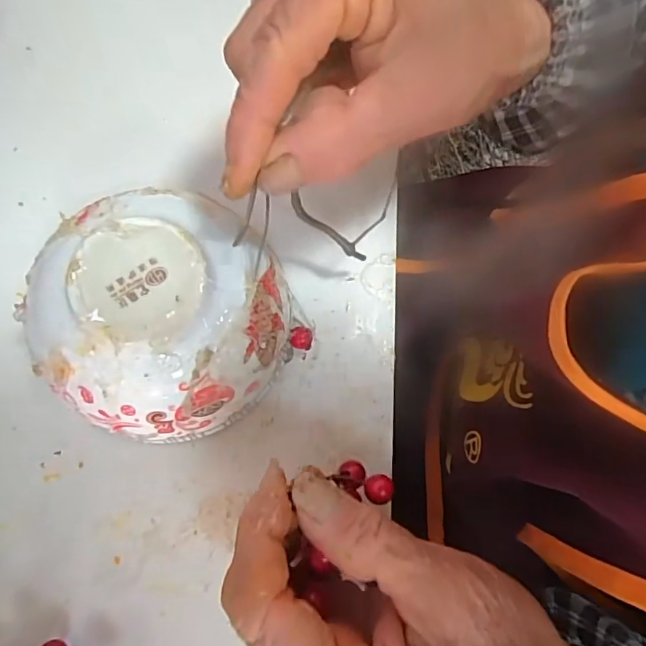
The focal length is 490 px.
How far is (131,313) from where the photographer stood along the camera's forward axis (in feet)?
0.570

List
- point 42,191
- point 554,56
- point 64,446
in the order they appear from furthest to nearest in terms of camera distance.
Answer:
point 42,191 > point 64,446 > point 554,56

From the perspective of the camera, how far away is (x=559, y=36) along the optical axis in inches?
7.41

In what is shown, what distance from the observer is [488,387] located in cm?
26.5

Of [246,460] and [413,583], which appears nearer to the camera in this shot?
[413,583]

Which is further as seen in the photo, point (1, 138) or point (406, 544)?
point (1, 138)

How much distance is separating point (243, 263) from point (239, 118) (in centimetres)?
5.7

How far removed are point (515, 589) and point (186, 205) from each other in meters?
0.183

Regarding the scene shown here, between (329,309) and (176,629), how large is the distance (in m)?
0.152

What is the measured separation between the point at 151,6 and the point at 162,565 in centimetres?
28.4

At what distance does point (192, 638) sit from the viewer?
0.204m

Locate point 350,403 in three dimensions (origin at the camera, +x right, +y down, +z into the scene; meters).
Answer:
(0.013, 0.038, 0.231)

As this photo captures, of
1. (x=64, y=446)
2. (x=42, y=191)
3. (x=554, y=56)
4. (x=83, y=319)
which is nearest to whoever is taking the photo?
(x=83, y=319)

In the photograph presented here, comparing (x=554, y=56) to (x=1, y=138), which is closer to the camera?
(x=554, y=56)

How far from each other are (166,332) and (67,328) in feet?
0.121

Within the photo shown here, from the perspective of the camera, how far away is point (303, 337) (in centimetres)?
22.6

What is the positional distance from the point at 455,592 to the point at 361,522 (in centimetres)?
3.3

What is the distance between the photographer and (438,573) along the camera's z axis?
14.5cm

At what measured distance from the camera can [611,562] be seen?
18.6 centimetres

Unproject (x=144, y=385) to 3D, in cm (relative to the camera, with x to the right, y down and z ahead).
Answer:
(-6.5, 2.3, 17.9)

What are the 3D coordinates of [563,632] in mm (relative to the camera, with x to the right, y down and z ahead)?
(95, 122, 195)

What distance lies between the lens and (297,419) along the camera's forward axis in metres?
0.228

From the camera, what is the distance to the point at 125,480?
0.700 ft
